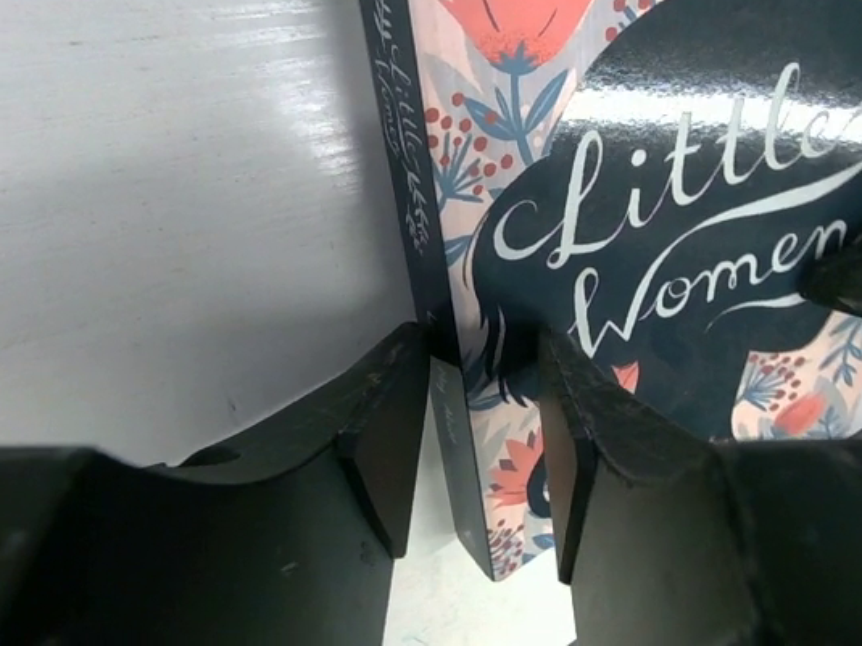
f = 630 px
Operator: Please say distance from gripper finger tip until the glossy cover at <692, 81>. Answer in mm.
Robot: 74
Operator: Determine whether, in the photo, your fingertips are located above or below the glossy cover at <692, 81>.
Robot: below
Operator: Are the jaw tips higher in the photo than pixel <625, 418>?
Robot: yes
